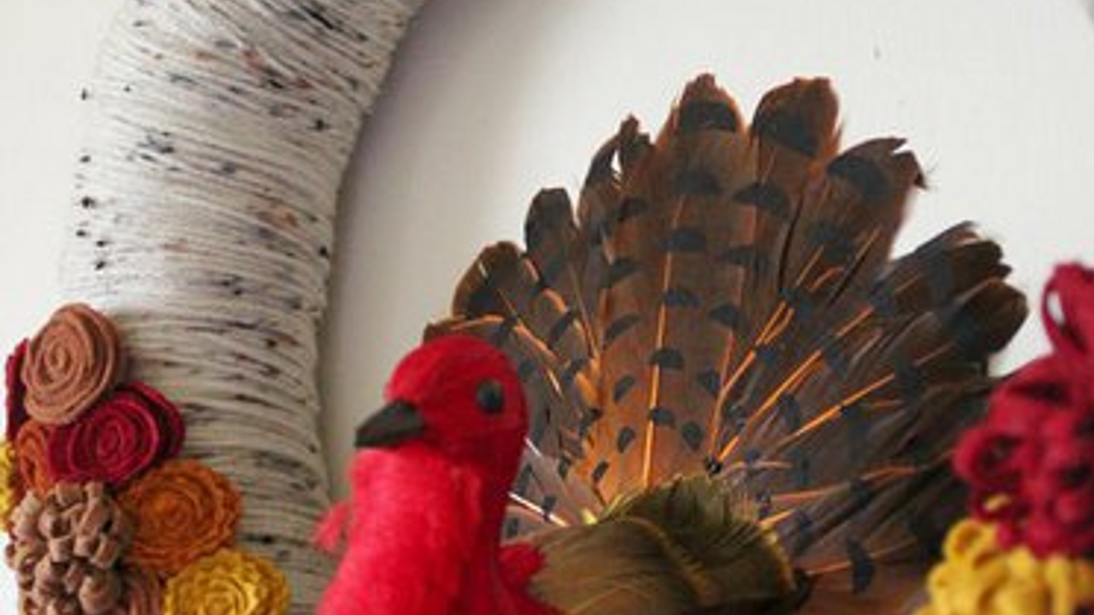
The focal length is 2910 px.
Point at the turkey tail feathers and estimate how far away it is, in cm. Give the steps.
Pixel: (748, 339)
Opposite edges: (530, 210), (948, 451)
Size in pixels = √((948 − 530)² + (451 − 210)²) = 482 px
Actual size ≈ 9.6 cm
Depth = focal length × actual size / size in pixels = 2910 × 9.6 / 482 = 58.0 cm
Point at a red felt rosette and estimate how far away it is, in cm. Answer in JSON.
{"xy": [1080, 413], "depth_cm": 45.6}
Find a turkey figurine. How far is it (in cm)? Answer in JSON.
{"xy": [639, 501], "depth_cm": 58.3}
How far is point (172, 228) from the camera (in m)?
0.635
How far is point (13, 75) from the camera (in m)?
0.768
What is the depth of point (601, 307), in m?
0.601
